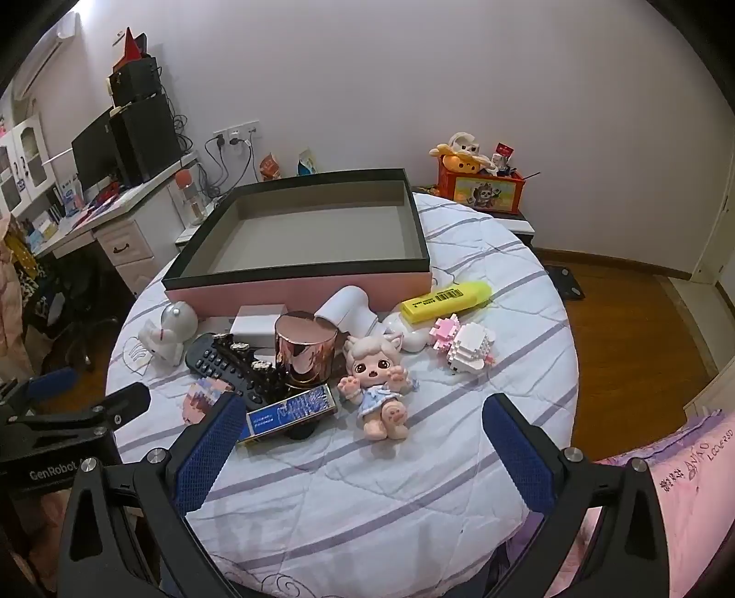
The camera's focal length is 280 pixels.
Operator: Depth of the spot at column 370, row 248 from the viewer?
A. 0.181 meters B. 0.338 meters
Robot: B. 0.338 meters
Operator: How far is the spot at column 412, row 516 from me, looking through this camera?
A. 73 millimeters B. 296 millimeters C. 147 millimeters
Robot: C. 147 millimeters
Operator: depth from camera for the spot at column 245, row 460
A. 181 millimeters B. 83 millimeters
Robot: A. 181 millimeters
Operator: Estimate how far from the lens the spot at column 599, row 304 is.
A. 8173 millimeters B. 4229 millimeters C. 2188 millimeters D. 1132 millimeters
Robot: D. 1132 millimeters
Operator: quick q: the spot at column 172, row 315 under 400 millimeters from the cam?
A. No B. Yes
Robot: B. Yes
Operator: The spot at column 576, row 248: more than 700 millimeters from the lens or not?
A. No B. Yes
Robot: B. Yes
